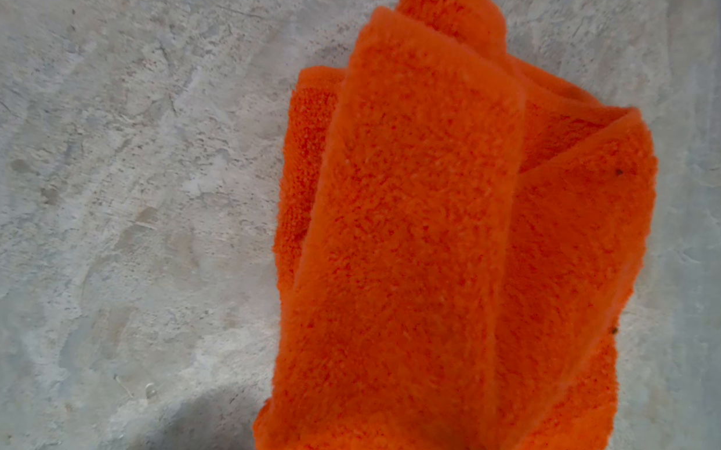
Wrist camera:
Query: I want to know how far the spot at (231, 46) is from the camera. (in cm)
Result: 16.2
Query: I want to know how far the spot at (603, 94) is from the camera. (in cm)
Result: 17.9
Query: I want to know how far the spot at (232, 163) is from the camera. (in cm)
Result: 16.5
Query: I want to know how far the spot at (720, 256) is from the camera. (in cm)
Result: 19.2
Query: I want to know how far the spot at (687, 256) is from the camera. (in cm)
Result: 19.1
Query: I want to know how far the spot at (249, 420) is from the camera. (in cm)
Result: 17.5
